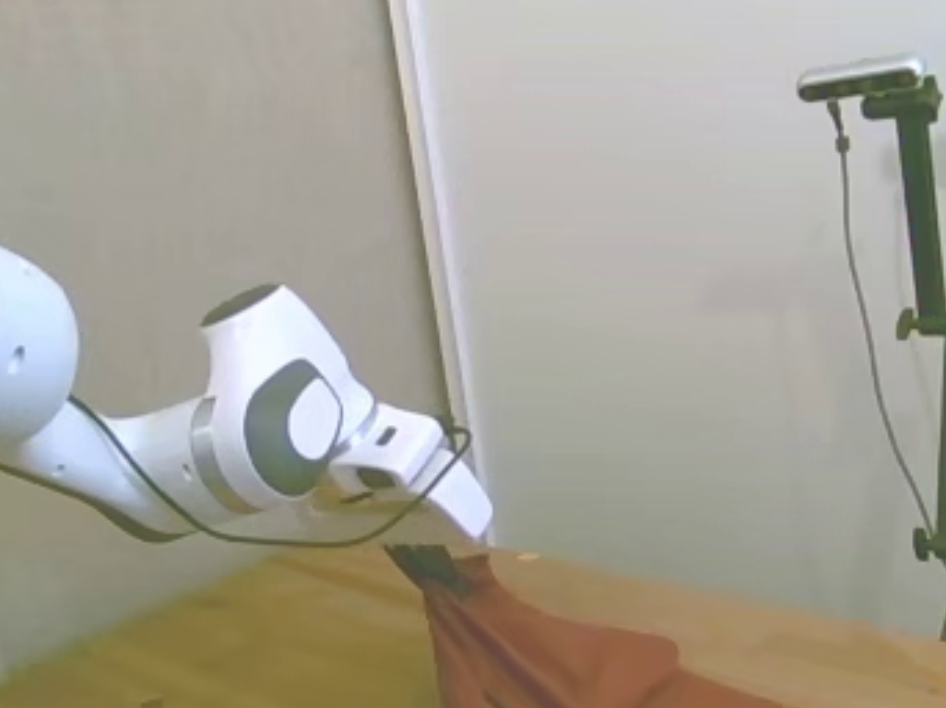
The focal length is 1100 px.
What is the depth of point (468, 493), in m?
0.884
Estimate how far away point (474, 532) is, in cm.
88.4
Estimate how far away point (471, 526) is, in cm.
88.1
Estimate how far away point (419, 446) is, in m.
0.863
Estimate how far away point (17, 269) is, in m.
0.591
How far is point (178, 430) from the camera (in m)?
0.789
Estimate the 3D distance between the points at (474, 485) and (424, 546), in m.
0.091
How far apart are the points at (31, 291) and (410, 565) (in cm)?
46.8
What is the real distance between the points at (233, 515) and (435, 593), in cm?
24.7
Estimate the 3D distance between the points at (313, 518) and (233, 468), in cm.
23.0
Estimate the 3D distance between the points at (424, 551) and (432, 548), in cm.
0.9
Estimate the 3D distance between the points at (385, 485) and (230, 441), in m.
0.145
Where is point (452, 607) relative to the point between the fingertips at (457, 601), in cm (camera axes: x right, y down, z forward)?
-0.4, 0.3, -1.2
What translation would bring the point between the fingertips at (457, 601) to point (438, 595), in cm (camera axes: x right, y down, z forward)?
-1.7, -0.8, -1.4
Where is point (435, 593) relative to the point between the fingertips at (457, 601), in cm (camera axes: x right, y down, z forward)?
-1.9, -1.0, -1.5
